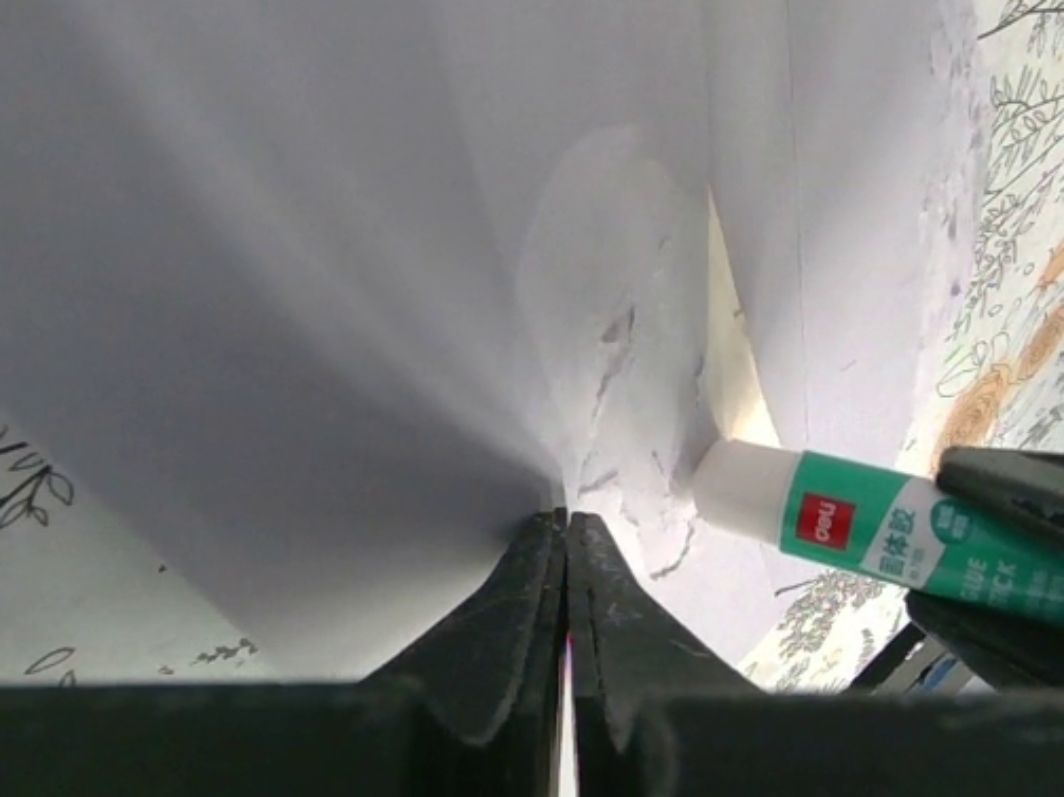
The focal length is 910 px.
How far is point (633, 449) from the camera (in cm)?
15.9
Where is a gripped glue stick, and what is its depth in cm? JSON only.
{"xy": [861, 519], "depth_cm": 15.4}
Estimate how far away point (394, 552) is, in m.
0.130
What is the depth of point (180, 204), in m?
0.085
